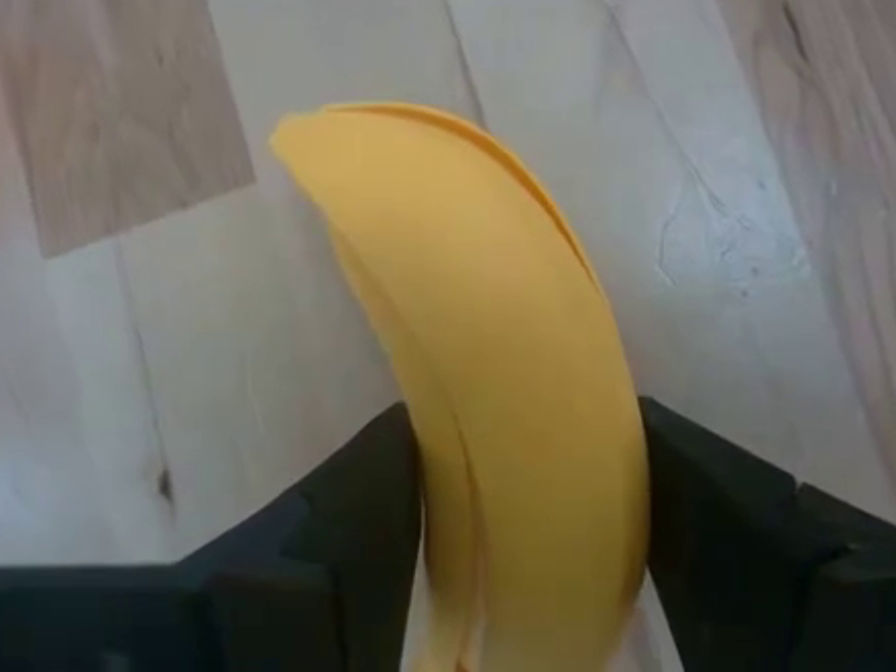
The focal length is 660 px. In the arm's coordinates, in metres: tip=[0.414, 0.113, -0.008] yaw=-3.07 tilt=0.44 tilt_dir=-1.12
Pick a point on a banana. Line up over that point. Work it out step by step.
Banana: at (489, 369)
Going straight down, the gripper lands at: (524, 423)
Offset right in the picture ≈ -0.003 m
Offset up in the picture ≈ 0.009 m
Picture right, in the arm's axes = (cos(yaw), sin(yaw)) = (cos(-3.07), sin(-3.07)) = (-0.997, -0.072)
Picture up, in the arm's axes = (-sin(yaw), cos(yaw)) = (0.072, -0.997)
Move = offset right * picture right + offset up * picture up = -0.003 * (-0.997, -0.072) + 0.009 * (0.072, -0.997) = (0.004, -0.009) m
Target = tip + move = (0.414, 0.113) + (0.004, -0.009) = (0.418, 0.104) m
Length of the move = sqrt(0.004^2 + (-0.009)^2) = 0.010 m
Lined up before the move (within 0.02 m)? 0.010 < 0.02, so yes
